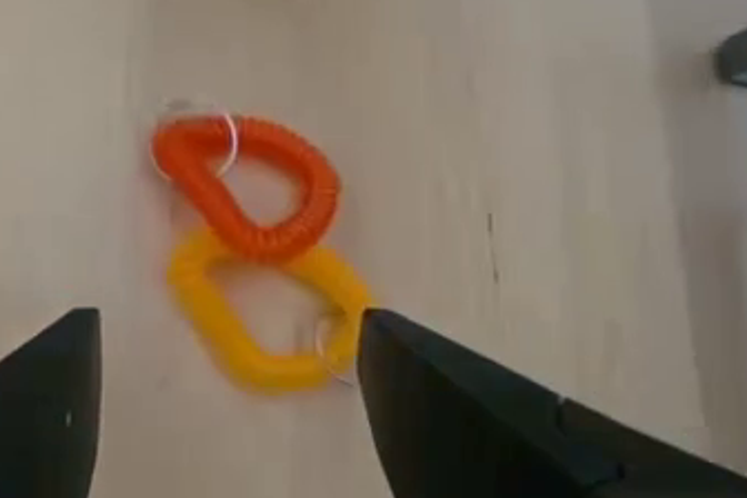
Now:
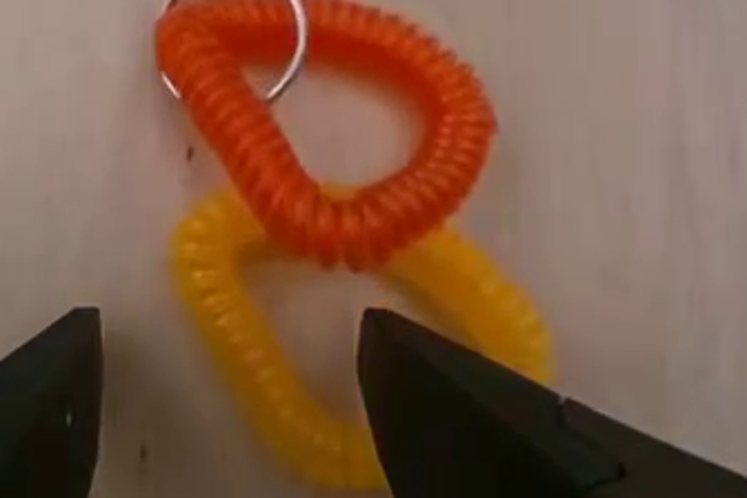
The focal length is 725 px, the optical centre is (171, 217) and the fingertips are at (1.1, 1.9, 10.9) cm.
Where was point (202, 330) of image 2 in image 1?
[188, 309]
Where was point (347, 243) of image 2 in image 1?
[272, 255]
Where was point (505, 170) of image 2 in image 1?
[349, 211]
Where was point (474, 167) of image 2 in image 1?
[332, 210]
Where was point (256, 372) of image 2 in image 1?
[224, 332]
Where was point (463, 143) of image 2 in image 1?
[325, 197]
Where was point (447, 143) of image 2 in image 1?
[317, 198]
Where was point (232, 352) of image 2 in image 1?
[208, 321]
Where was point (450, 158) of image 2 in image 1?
[319, 206]
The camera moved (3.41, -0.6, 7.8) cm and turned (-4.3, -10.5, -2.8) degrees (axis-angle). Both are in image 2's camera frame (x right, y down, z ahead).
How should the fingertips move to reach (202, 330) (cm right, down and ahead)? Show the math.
In image 1: (188, 309)
Lens distortion: small
Without the rotation = (188, 309) rotated by (4.3, 10.5, 2.8) degrees = (319, 259)
Shift in x = 319 - 202 = 117 px
Pixels from centre = 319 - 171 = 148 px
Depth = (focal length * move right - pixels from centre * move ahead) / shift = (725 * 3.41 - 148 * 7.8) / 117 = (2472.25 - 1154.4) / 117 = 1317.85 / 117 = 11.3 cm
Right of the camera = (x - centre x) * depth / focal length = (202 - 171) * 11.3 / 725 = 0.5 cm
Down from the camera = (y - centre y) * depth / focal length = (330 - 217) * 11.3 / 725 = 1.8 cm
From the fingertips = (right, down, depth) - fingertips = (0.5, 1.8, 11.3) - (1.1, 1.9, 10.9) = (-0.6, -0.1, 0.4) cm
Between the fingers? yes
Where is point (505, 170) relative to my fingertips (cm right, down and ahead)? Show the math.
In image 1: (349, 211)
Lens distortion: small
Without the rotation = (349, 211) rotated by (4.3, 10.5, 2.8) degrees = (501, 167)
Shift in x = 501 - 505 = -4 px, too small to triangulate
Depth by eye ~ 12.0 cm
Right of the camera = (x - centre x) * depth / focal length = (505 - 171) * 12.0 / 725 = 5.5 cm
Down from the camera = (y - centre y) * depth / focal length = (170 - 217) * 12.0 / 725 = -0.8 cm
From the fingertips = (right, down, depth) - fingertips = (5.5, -0.8, 12.0) - (1.1, 1.9, 10.9) = (4.4, -2.7, 1.1) cm
Between the fingers? no
